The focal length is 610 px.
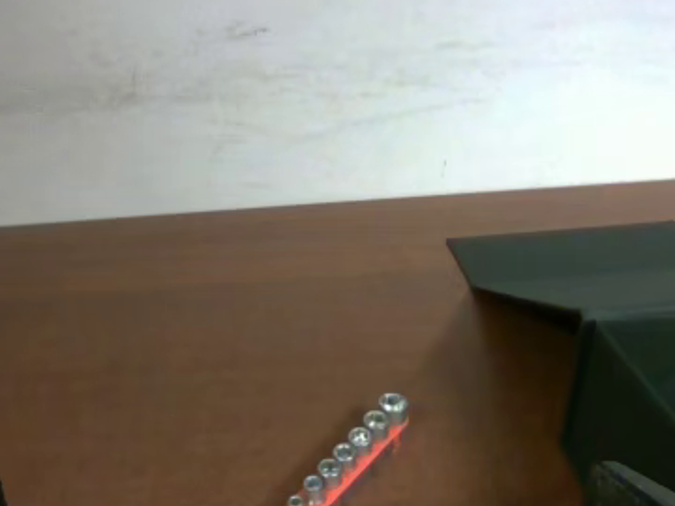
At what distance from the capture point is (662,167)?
0.640 m

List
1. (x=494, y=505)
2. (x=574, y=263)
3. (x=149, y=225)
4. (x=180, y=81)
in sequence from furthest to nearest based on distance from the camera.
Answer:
(x=149, y=225) → (x=180, y=81) → (x=574, y=263) → (x=494, y=505)

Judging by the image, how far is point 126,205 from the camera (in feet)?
2.035

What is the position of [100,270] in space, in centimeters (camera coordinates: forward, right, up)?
(52.8, -21.1, -1.6)

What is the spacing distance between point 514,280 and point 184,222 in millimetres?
323

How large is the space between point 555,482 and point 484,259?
0.762 ft

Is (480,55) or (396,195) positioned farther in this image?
(396,195)

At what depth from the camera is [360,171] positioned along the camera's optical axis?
2.042ft

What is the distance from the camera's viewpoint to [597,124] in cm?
61.6

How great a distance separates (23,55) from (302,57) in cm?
25.6

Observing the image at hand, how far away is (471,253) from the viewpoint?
521 millimetres

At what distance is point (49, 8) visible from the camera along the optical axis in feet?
1.741

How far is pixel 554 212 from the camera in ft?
1.924

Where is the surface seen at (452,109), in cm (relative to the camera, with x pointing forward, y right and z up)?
(59.9, 10.9, 13.7)

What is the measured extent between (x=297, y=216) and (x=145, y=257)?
0.155 m

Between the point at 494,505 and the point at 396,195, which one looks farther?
the point at 396,195

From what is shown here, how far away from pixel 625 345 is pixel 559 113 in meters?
0.365

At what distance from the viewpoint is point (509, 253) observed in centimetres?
51.8

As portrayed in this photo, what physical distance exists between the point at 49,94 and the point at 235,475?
42.5 cm

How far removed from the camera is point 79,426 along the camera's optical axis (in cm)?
35.4

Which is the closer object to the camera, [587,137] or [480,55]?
[480,55]

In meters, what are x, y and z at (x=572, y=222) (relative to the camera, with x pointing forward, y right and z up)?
(0.568, 0.212, 0.027)

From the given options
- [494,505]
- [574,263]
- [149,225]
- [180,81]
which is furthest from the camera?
[149,225]
